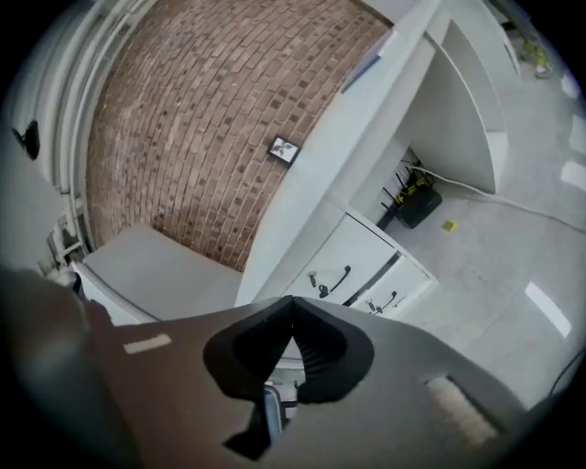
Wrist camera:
I'm trying to figure out if the white desk at 320,182 or the black handle at 341,278 is closer to the camera. Which?
=> The white desk, it seems.
I'm trying to figure out if pixel 398,249 or pixel 283,232 is closer to the camera. Which?
=> Pixel 283,232, it seems.
I'm trying to figure out if pixel 292,239 or pixel 357,278 is closer to the camera. Which?
=> Pixel 292,239, it seems.
I'm trying to figure out if pixel 288,270 or pixel 290,218 is closer to the camera. Which?
=> Pixel 290,218, it seems.
what is distance of pixel 245,176 to the camera
Answer in inches.
=> It's roughly 27.1 in from the lens.
Distance from the white desk at 320,182 to pixel 290,218? Answer in inches.
=> Best guess: 3.3 in.
Distance of the black handle at 341,278 relative to pixel 292,239? Answer in inches.
=> Looks like 8.1 in.
